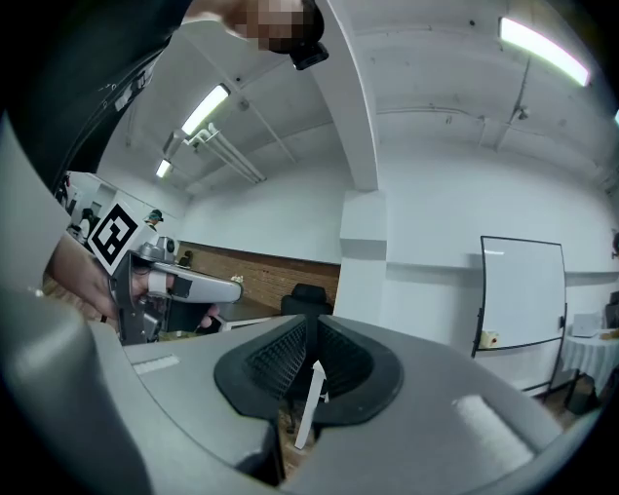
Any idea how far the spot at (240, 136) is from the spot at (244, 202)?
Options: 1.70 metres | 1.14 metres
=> 1.14 metres
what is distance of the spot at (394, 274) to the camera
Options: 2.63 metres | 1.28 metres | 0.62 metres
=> 1.28 metres
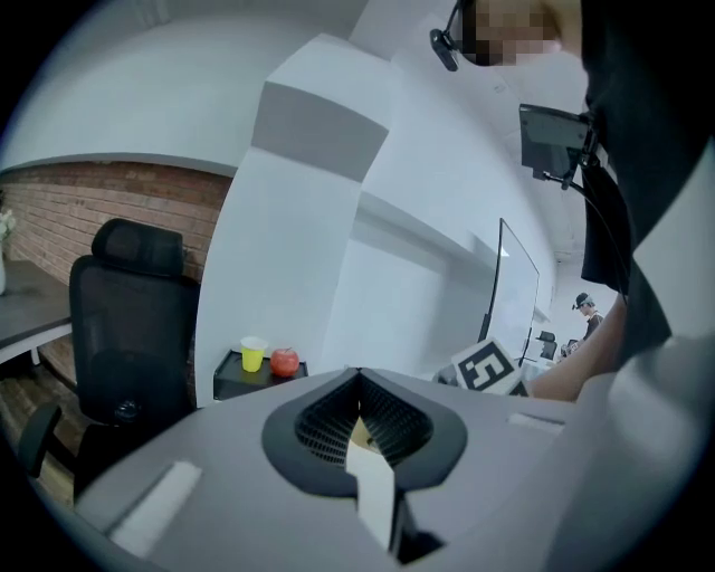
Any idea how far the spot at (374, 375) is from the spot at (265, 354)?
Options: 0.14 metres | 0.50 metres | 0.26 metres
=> 0.50 metres
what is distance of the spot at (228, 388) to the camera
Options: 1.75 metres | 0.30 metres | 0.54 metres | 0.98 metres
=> 0.30 metres
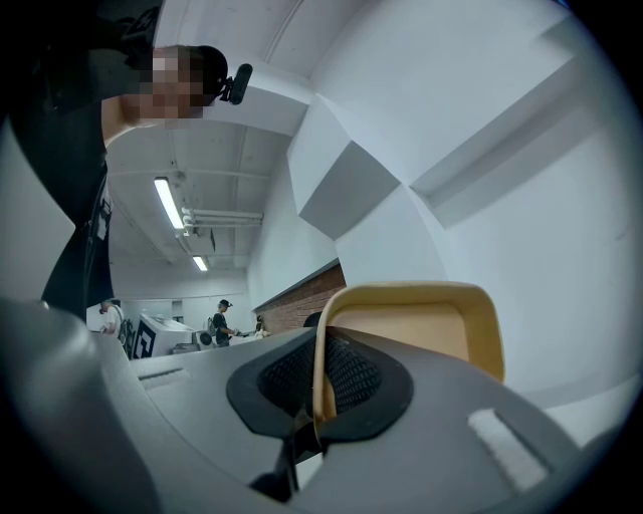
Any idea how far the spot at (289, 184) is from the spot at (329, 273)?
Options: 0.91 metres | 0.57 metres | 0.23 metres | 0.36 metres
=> 0.91 metres
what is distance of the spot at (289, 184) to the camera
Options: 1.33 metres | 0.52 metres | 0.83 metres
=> 1.33 metres
